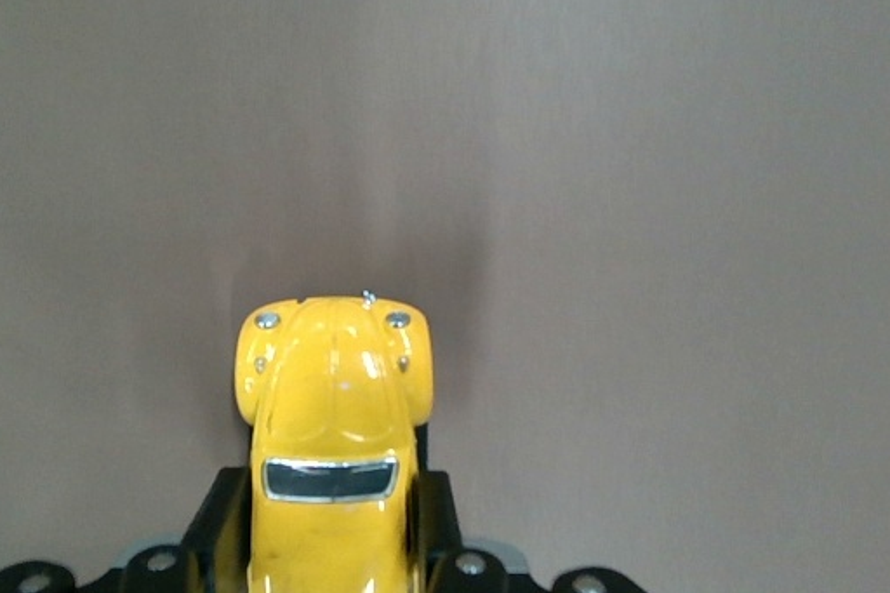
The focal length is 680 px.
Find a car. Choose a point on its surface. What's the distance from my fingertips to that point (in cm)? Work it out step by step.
Where the fingertips would meet: at (337, 508), depth ≈ 16.4 cm
Car: at (332, 369), depth ≈ 14.9 cm
Forward = object depth - fingertip depth = 14.9 - 16.4 = -1.5 cm
Right of the fingertips ≈ 0.0 cm
Down from the fingertips ≈ -3.6 cm
Distance = sqrt(forward^2 + right^2 + down^2) = sqrt((-1.5)^2 + 0.0^2 + (-3.6)^2) = 3.9 cm
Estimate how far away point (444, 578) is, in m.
0.112
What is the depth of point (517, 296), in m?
0.175
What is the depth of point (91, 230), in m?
0.174
